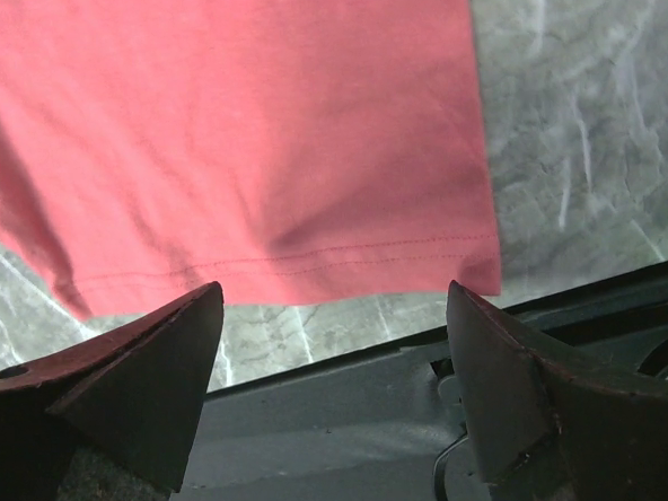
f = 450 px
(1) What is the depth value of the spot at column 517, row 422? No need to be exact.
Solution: 9 centimeters
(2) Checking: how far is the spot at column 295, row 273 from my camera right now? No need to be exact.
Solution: 17 centimeters
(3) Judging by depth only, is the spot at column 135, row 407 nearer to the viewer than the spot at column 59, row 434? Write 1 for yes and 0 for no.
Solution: 0
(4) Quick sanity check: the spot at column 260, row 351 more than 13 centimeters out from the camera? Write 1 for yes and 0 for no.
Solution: 1
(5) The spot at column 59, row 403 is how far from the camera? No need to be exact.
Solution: 7 centimeters
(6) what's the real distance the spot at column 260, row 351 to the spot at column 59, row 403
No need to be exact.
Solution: 14 centimeters
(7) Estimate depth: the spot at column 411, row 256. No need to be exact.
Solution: 16 centimeters
